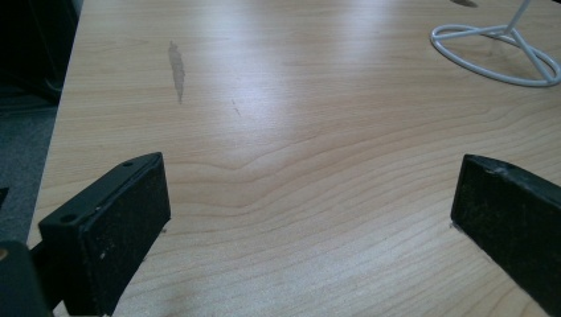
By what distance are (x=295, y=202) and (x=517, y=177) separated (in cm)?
9.6

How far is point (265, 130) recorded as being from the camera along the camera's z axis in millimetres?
182

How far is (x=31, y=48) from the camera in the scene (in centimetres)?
103.1

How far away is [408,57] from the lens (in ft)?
0.941

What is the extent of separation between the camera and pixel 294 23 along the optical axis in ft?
1.018

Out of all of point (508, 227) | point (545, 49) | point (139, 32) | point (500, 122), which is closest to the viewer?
point (508, 227)

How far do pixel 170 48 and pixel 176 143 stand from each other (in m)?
0.117

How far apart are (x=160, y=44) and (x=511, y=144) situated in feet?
0.932

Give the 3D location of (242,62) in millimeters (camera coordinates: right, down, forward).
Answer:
(-31, -79, 237)

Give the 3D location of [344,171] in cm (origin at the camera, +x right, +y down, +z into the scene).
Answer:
(3.7, 0.7, 16.6)

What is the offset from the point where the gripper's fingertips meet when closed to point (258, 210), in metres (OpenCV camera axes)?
(-0.021, 0.023, 0.028)

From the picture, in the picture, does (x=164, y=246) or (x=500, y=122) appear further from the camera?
(x=500, y=122)

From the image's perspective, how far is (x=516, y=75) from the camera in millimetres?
292

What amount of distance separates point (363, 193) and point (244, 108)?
0.095 m

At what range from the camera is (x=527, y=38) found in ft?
1.237

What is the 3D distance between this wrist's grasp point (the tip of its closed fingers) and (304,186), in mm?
45

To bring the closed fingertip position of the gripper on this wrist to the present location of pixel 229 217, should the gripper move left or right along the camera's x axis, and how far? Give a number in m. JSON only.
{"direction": "left", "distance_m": 0.034}

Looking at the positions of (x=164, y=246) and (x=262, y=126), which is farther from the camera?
(x=262, y=126)

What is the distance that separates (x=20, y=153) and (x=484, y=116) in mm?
1284

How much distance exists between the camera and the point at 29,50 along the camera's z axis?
1036mm

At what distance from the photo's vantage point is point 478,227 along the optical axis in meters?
0.072

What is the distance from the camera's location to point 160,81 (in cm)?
20.5

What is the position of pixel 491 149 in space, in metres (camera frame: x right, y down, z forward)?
(0.146, -0.006, 0.198)

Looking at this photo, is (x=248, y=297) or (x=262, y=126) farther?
(x=262, y=126)

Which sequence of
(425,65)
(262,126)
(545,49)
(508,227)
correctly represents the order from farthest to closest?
(545,49) → (425,65) → (262,126) → (508,227)

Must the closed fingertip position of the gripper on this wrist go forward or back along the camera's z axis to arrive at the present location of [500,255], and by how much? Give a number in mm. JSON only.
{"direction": "back", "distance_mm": 46}

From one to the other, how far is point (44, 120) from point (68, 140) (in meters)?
1.230
